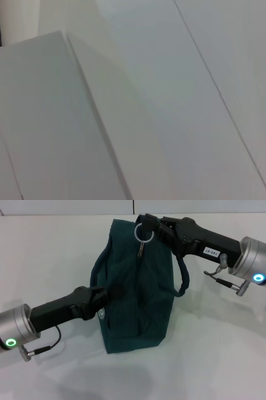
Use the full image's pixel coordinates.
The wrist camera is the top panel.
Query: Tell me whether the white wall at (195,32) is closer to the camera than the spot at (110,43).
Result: Yes.
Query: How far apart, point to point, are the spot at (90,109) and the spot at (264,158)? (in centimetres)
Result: 92.9
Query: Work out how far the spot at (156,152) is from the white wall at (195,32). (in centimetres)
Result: 45.2
